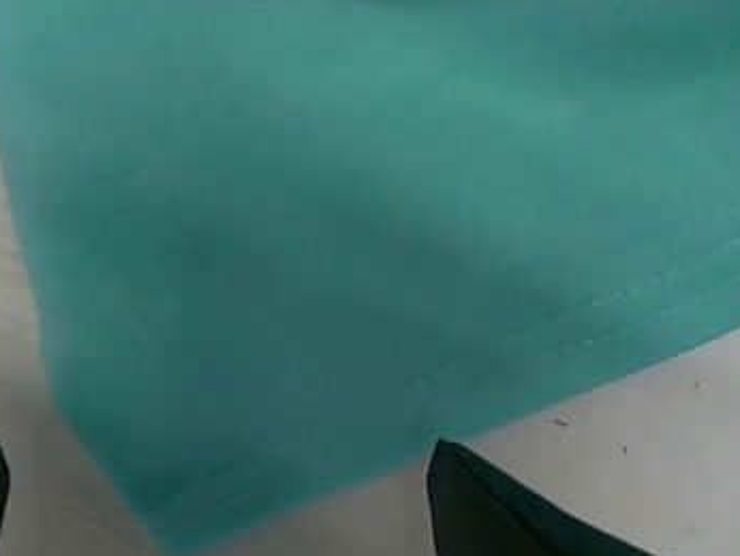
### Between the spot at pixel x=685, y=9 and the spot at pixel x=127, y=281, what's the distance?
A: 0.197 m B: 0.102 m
B

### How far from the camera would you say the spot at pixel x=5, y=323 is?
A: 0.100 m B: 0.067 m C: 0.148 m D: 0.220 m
C

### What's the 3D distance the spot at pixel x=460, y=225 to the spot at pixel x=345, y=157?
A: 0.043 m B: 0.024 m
B

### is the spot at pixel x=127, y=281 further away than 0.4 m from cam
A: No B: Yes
A

